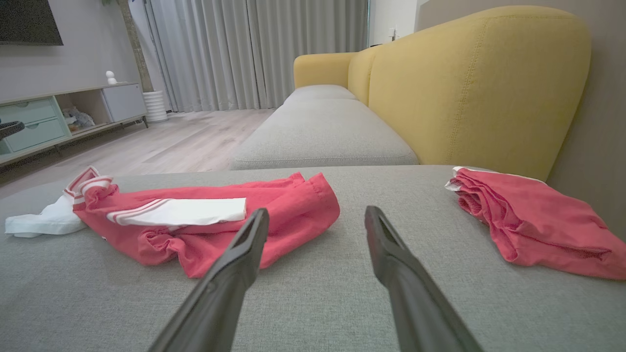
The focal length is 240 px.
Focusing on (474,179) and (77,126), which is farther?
(77,126)

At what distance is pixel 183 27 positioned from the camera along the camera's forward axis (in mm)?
3145

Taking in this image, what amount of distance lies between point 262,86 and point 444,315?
3845 millimetres

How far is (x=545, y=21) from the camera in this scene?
0.462 meters

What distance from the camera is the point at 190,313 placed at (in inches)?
2.37

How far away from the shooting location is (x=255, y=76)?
3.404 meters

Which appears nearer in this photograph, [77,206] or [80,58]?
[77,206]

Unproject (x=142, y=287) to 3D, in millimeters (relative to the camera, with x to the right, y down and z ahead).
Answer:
(-162, 88, 223)

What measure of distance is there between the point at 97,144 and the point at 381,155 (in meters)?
2.708

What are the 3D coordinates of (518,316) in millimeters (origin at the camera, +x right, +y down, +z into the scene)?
(169, 100, 191)

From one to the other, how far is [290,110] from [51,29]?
2.406 m

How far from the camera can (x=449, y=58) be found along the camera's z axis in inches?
22.15

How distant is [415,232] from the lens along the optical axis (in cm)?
27.9

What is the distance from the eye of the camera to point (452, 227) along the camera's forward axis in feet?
0.941

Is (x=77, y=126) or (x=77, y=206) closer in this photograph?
(x=77, y=206)

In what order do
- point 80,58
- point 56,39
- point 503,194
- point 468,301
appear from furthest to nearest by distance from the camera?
1. point 80,58
2. point 56,39
3. point 503,194
4. point 468,301

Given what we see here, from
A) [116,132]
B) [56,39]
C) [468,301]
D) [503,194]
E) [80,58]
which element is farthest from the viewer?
[116,132]

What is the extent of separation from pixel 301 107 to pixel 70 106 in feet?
7.781

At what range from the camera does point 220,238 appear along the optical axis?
255 mm

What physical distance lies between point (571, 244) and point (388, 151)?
47.1 cm

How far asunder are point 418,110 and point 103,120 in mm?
2786

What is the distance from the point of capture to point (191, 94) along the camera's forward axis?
352.5 cm

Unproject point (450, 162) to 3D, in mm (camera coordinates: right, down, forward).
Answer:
(347, -84, 606)
